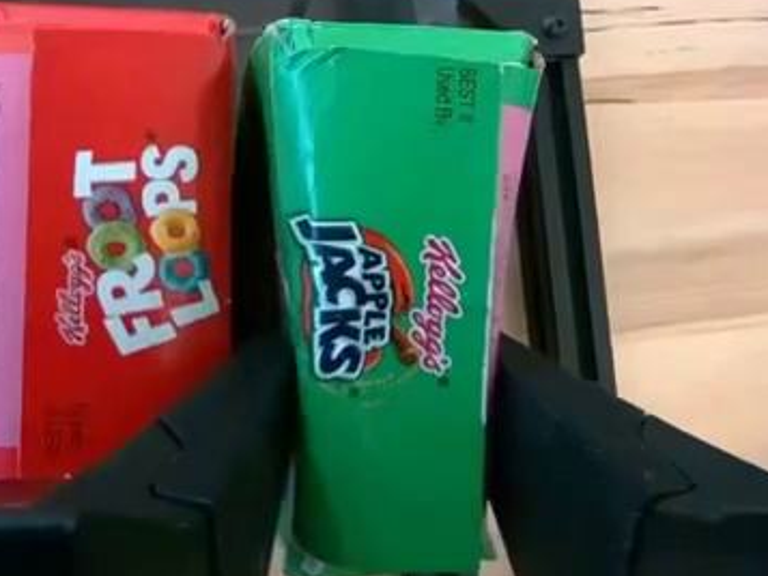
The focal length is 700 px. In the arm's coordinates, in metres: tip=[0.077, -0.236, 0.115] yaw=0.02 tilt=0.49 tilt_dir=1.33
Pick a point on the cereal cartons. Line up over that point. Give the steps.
Cereal cartons: at (384, 295)
Going straight down, the gripper lands at: (395, 364)
Error right in the image ≈ -0.007 m
Error up in the image ≈ 0.009 m
Image right, in the arm's axes = (cos(yaw), sin(yaw)) = (cos(0.02), sin(0.02)) = (1.000, 0.020)
Image up, in the arm's axes = (-sin(yaw), cos(yaw)) = (-0.020, 1.000)
Move = error right × image right + error up × image up = -0.007 × (1.000, 0.020) + 0.009 × (-0.020, 1.000) = (-0.007, 0.009) m
New position = tip + move = (0.077, -0.236) + (-0.007, 0.009) = (0.070, -0.227) m
Distance to move = √((-0.007)² + 0.009²) = 0.011 m
Already lined up (within 0.02 m)? 0.011 < 0.02, so yes
